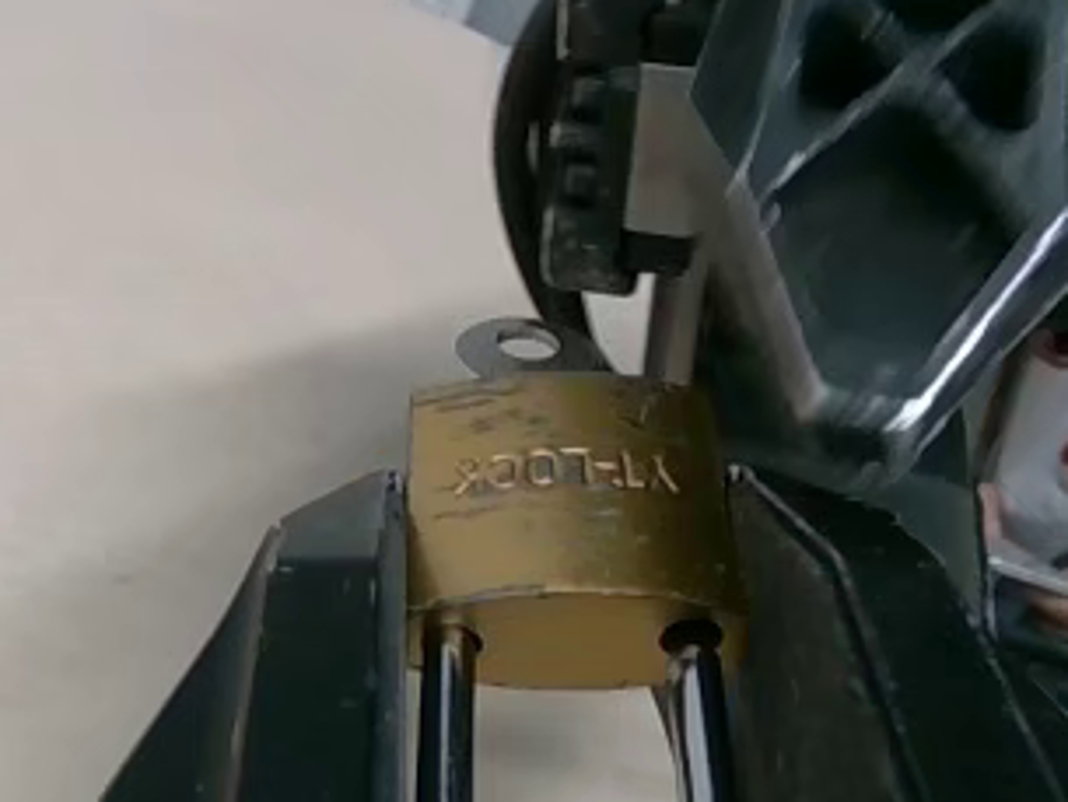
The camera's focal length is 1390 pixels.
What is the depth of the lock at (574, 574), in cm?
11.0
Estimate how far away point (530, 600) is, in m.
0.098
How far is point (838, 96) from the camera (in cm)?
8.8
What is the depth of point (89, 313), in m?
0.303
